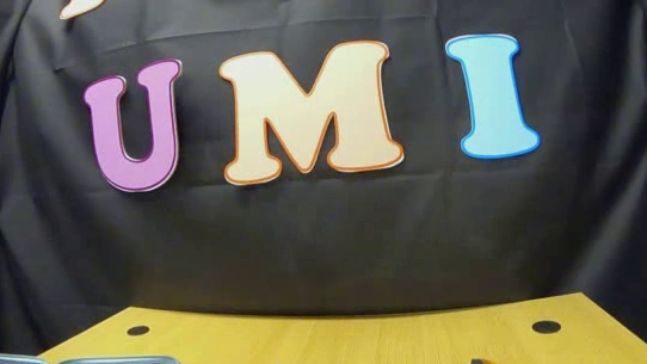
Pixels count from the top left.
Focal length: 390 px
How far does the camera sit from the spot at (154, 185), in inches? approximately 32.1 in
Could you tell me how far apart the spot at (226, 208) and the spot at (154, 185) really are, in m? approximately 0.185 m
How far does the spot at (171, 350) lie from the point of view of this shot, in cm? approximately 67.7 cm
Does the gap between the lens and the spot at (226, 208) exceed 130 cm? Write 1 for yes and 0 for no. 0
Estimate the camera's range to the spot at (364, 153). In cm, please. approximately 77.1 cm
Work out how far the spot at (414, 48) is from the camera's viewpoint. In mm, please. approximately 758 mm
